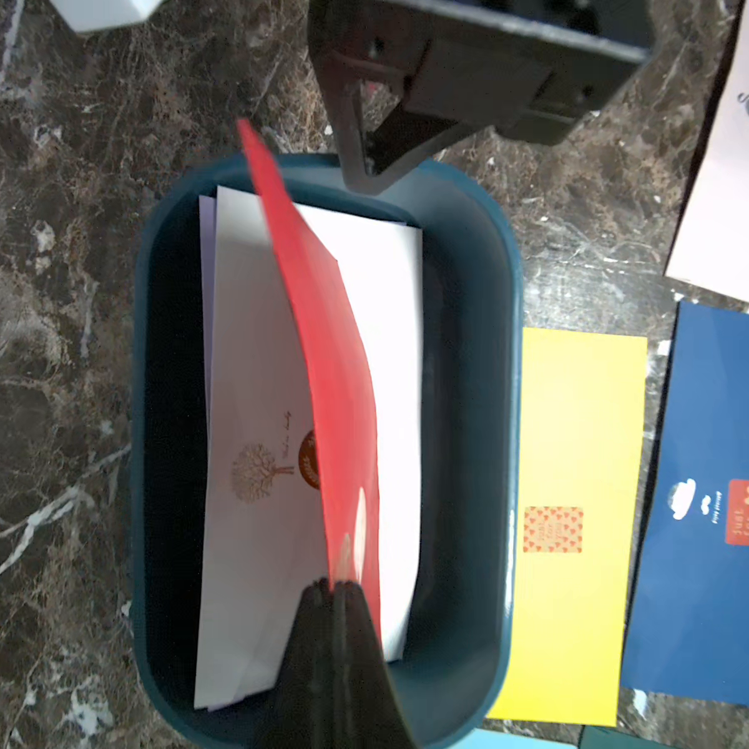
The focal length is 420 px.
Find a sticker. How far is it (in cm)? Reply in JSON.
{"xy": [552, 523], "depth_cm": 25.2}
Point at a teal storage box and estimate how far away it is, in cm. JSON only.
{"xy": [460, 248], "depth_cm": 20.8}
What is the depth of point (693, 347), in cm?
25.2
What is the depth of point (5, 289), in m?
0.245
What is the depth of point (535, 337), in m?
0.250
